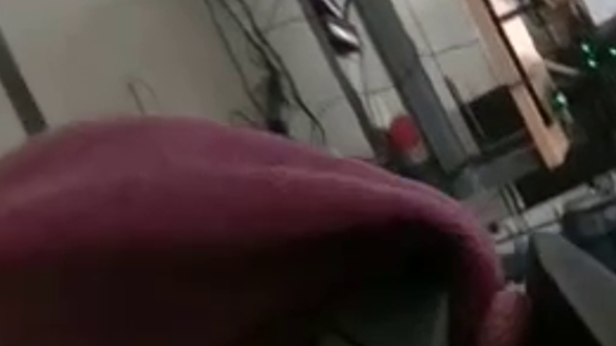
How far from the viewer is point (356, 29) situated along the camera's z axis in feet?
8.814

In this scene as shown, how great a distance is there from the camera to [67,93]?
1803 millimetres

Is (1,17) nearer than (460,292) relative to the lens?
No

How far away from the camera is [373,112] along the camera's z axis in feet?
8.559

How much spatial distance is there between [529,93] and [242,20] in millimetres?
1061

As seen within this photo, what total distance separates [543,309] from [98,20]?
6.733 ft

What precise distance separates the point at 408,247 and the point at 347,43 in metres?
2.578

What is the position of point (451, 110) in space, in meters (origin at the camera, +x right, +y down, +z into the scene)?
(0.476, -0.207, 2.466)

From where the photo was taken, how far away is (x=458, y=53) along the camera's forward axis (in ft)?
8.853

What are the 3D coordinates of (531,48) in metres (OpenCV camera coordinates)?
(0.724, -0.401, 2.375)

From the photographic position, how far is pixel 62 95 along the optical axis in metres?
1.784

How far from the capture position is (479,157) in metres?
2.469

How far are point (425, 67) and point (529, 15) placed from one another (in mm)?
373

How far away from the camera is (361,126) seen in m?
2.541

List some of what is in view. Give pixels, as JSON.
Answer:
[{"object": "red cloth", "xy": [117, 273]}]

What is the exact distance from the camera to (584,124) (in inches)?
99.47

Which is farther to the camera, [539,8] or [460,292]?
[539,8]

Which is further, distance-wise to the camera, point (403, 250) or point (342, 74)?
point (342, 74)
